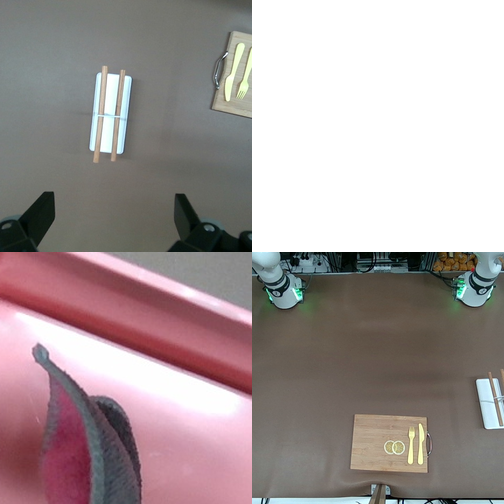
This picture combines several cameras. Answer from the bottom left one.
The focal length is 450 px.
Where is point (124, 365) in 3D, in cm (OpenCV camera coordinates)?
(-0.1, -0.6, 22.6)

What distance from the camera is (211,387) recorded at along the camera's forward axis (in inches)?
9.07

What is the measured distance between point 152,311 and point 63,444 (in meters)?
0.054

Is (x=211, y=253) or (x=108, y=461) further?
(x=211, y=253)

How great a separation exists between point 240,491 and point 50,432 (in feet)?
0.381

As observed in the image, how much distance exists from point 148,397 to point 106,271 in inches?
4.27

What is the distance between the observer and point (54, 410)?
16.7 cm

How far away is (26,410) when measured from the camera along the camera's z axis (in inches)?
8.63

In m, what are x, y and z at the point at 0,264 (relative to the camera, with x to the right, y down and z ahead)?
(-0.045, -0.040, 0.164)

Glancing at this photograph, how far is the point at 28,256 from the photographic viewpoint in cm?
14.2

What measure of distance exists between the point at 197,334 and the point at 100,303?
37mm

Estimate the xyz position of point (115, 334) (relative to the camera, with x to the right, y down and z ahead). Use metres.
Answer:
(-0.005, -0.020, 0.208)

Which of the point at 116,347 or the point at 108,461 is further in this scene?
the point at 116,347

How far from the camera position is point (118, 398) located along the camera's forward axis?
0.738 feet

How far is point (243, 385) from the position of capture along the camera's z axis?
8.92 inches

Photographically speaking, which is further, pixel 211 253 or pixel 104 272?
pixel 211 253

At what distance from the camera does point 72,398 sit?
0.145 meters

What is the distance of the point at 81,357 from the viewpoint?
0.732ft

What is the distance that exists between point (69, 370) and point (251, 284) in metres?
0.103

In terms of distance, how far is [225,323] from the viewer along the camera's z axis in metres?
0.136

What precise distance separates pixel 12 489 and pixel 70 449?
0.084 metres
